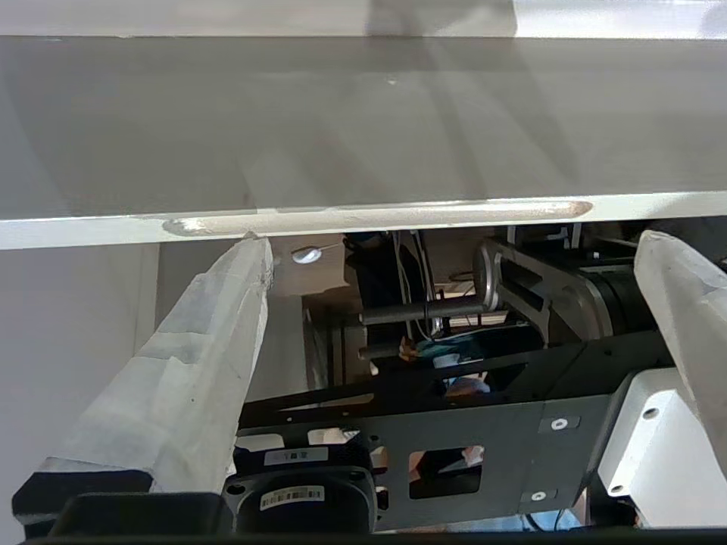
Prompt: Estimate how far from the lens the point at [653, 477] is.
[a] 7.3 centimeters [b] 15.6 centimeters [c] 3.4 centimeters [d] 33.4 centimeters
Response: [d]

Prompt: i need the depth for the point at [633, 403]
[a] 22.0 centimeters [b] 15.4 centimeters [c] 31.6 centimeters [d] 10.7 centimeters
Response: [c]

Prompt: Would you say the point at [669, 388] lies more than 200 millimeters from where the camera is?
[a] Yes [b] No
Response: [a]

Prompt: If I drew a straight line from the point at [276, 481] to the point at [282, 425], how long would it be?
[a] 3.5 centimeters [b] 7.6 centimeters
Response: [a]

